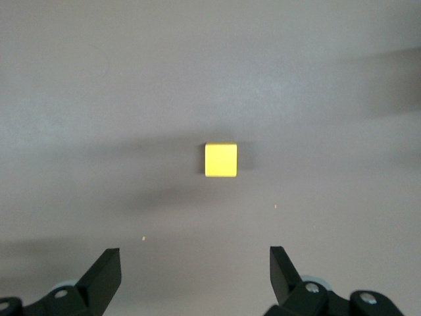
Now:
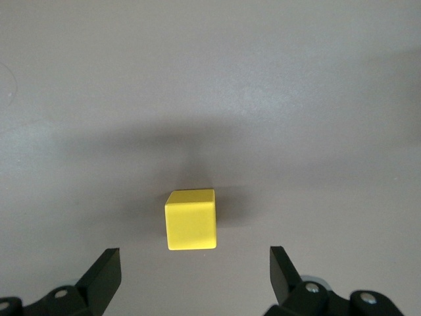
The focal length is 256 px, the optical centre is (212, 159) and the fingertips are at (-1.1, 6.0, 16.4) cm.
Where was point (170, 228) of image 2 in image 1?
[207, 160]
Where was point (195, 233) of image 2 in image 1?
[223, 164]
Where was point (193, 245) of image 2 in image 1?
[221, 172]
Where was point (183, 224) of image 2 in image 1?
[215, 158]
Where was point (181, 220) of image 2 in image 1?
[214, 154]
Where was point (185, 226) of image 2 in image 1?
[217, 159]
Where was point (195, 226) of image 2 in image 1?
[223, 160]
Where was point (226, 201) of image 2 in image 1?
[244, 150]
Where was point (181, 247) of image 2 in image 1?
[213, 174]
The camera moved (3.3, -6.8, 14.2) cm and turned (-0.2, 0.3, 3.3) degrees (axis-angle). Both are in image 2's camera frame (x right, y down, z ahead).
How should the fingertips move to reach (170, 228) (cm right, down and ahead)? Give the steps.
In image 1: (207, 160)
Lens distortion: small
With the camera's turn undone = (207, 160) rotated by (0.2, -0.3, -3.3) degrees = (206, 159)
Disparity in y = 159 - 228 = -69 px
Pixels from centre = 159 - 159 = 0 px
Depth = (focal length * move down - pixels from centre * move ahead) / disparity = (256 * (-6.8) - 0 * 14.2) / (-69) = (-1740.8 - 0) / (-69) = -1740.8 / (-69) = 25.2 cm
Right of the camera = (x - centre x) * depth / focal length = (170 - 212) * 25.2 / 256 = -4.1 cm
Down from the camera = (y - centre y) * depth / focal length = (228 - 159) * 25.2 / 256 = 6.8 cm
From the fingertips = (right, down, depth) - fingertips = (-4.1, 6.8, 25.2) - (-1.1, 6.0, 16.4) = (-3.0, 0.8, 8.8) cm
Would the fingertips close on that exact spot? no
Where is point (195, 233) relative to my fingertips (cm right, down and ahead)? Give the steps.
In image 1: (223, 164)
Lens distortion: small
With the camera's turn undone = (223, 164) rotated by (0.2, -0.3, -3.3) degrees = (222, 163)
Disparity in y = 163 - 233 = -70 px
Pixels from centre = 163 - 159 = 4 px
Depth = (focal length * move down - pixels from centre * move ahead) / disparity = (256 * (-6.8) - 4 * 14.2) / (-70) = (-1740.8 - 56.8) / (-70) = -1797.6 / (-70) = 25.7 cm
Right of the camera = (x - centre x) * depth / focal length = (195 - 212) * 25.7 / 256 = -1.7 cm
Down from the camera = (y - centre y) * depth / focal length = (233 - 159) * 25.7 / 256 = 7.4 cm
From the fingertips = (right, down, depth) - fingertips = (-1.7, 7.4, 25.7) - (-1.1, 6.0, 16.4) = (-0.6, 1.4, 9.3) cm
Would the fingertips close on that exact spot? no
